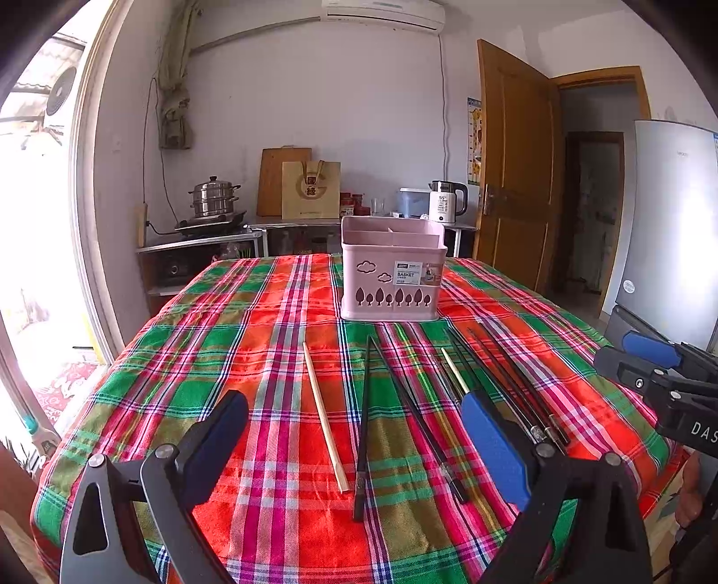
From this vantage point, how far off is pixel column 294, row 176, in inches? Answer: 50.4 in, roughly.
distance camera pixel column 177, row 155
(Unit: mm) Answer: Somewhere near 1290 mm.
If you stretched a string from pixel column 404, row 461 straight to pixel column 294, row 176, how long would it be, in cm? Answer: Around 141.5 cm.
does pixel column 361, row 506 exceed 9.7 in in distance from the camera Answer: no
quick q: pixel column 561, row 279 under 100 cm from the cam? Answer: no
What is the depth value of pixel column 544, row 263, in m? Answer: Its depth is about 1.631 m.
